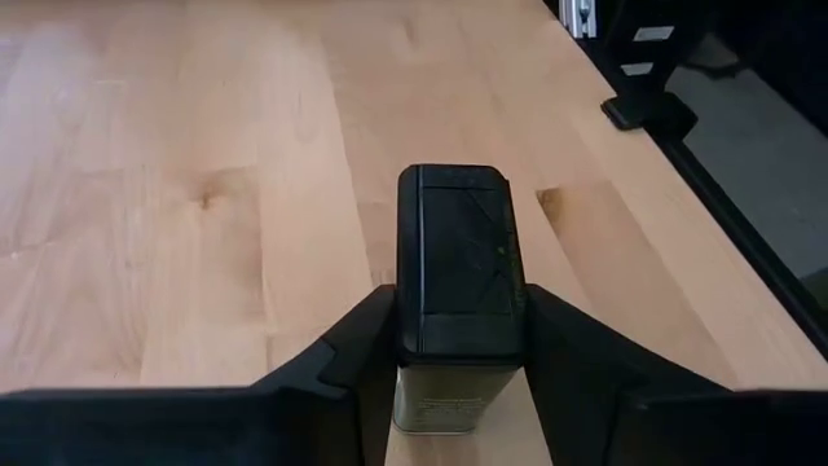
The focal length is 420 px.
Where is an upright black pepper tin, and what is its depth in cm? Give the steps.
Position in the image: (461, 264)
Endpoints: (396, 299), (525, 300)
Span in the image = sqrt((525 - 396)**2 + (300 - 299)**2) = 129 px
Real span ~ 3.0 cm
Depth = focal length * real span / span in the image = 420 * 3.0 / 129 = 9.8 cm
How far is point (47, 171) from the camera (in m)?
0.212
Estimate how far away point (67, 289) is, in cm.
17.6
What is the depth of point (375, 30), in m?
0.306
